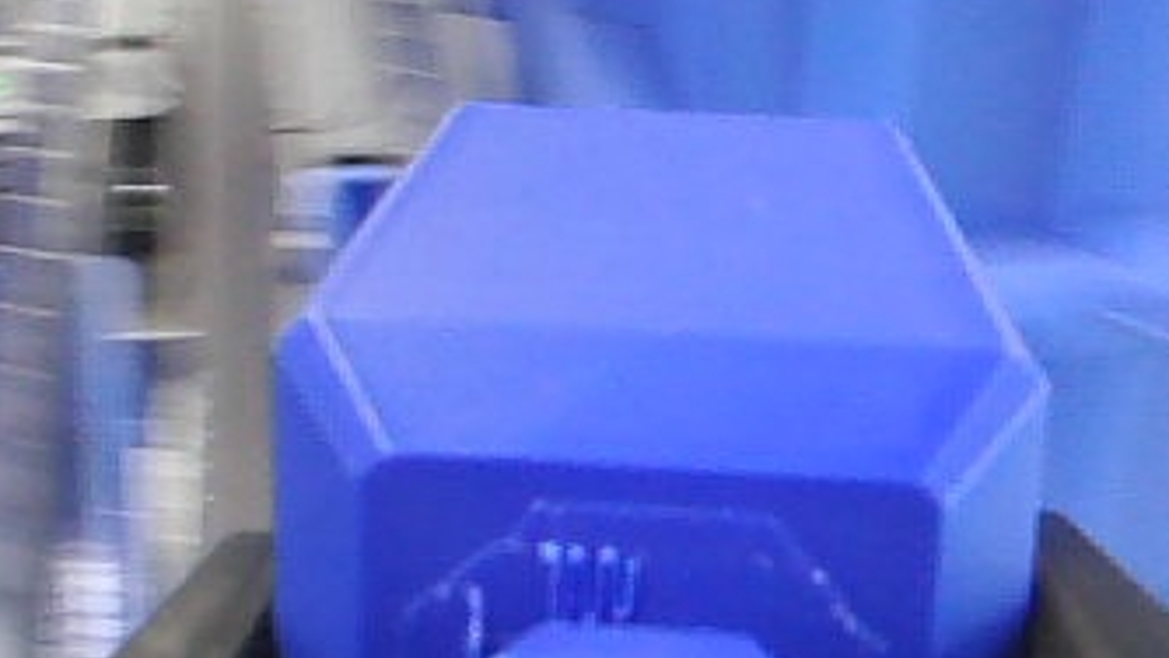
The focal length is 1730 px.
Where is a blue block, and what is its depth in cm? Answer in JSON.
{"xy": [652, 453], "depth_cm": 9.2}
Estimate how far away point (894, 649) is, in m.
0.095
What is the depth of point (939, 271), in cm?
11.2
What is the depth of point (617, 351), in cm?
10.1
